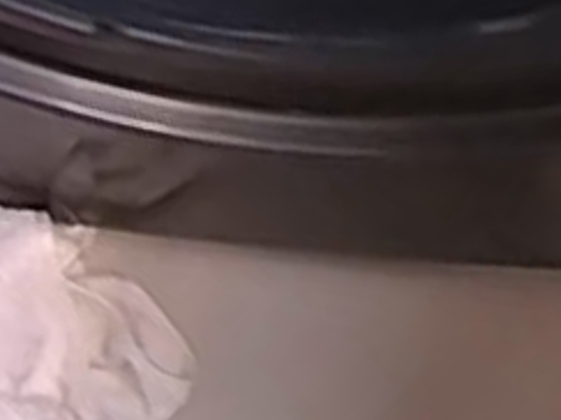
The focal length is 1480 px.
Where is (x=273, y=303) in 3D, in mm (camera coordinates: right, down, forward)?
(-4, 58, 907)

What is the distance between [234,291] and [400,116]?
0.253 meters

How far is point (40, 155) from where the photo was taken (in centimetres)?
82.7

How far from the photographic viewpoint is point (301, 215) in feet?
2.935

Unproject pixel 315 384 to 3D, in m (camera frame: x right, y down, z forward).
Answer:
(0.021, 0.108, 0.911)

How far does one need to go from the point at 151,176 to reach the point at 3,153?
9.9 cm

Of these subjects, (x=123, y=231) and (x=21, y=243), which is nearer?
(x=21, y=243)

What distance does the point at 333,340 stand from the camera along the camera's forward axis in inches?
35.83

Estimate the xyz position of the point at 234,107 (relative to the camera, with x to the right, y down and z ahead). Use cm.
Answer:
(-2.2, -4.8, 69.7)

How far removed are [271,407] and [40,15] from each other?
352 mm

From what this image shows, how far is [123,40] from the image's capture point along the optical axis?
0.656m

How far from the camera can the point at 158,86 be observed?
0.685 metres

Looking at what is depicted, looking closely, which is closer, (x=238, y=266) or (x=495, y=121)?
(x=495, y=121)

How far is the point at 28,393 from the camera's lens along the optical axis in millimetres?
835

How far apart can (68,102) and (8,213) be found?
0.492 ft

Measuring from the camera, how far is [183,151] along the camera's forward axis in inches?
34.89

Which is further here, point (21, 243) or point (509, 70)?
point (21, 243)

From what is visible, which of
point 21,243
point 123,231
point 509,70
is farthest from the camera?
point 123,231

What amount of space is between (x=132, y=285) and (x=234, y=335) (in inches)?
2.92

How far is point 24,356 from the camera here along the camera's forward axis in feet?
2.718

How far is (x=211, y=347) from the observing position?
90.9cm

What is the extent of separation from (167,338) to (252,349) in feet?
0.211

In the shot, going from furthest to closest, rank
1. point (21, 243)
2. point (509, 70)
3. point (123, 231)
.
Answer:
point (123, 231)
point (21, 243)
point (509, 70)
